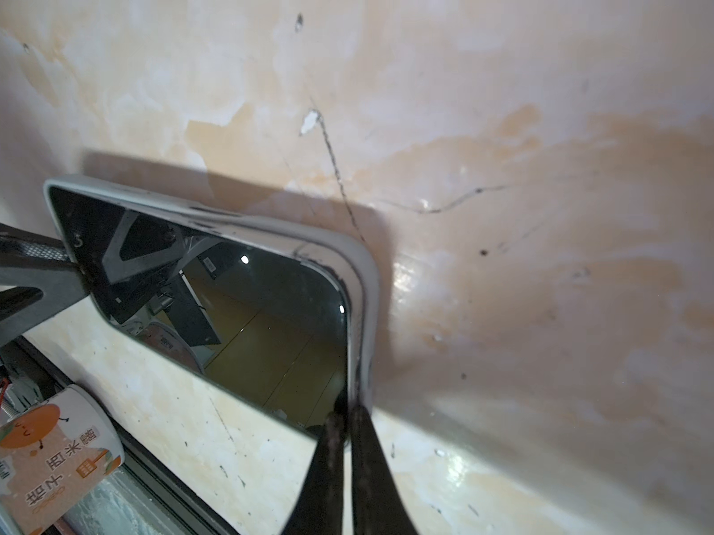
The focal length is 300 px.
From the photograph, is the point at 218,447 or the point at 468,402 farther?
the point at 218,447

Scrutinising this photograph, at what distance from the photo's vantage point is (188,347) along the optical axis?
126 mm

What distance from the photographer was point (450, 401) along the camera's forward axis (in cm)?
9.0

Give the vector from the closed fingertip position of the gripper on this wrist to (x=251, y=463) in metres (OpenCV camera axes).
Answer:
(-0.049, 0.047, 0.058)

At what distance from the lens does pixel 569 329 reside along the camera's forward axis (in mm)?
70

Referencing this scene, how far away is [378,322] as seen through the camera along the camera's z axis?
91 millimetres

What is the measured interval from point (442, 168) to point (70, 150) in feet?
0.537

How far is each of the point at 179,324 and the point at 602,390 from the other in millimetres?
139

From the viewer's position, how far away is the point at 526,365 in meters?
0.077

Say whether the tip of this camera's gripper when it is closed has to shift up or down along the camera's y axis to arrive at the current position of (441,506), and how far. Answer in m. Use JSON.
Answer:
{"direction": "down", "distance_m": 0.030}

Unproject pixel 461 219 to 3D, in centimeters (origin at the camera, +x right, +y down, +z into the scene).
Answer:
(2.4, -1.1, 7.1)

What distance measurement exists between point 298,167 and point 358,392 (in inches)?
2.53

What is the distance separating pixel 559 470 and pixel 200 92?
142 mm

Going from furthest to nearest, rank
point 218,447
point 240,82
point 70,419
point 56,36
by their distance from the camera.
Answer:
1. point 70,419
2. point 218,447
3. point 56,36
4. point 240,82

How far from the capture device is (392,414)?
0.333ft

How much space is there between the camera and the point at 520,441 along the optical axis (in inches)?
3.35

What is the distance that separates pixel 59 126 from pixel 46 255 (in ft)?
0.188

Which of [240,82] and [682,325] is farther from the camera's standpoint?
[240,82]

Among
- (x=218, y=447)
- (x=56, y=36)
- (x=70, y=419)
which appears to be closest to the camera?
(x=56, y=36)

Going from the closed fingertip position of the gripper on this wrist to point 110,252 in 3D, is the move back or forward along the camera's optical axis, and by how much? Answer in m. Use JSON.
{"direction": "forward", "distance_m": 0.027}

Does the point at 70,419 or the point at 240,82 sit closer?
the point at 240,82

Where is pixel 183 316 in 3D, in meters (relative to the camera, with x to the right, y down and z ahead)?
(-0.070, 0.018, 0.119)

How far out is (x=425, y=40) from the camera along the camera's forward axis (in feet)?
0.199

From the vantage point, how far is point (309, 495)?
2.50 inches

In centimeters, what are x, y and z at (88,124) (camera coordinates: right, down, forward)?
(-11.1, -5.5, 11.7)

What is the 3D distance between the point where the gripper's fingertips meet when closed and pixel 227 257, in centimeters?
6.2

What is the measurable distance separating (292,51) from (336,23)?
0.013 meters
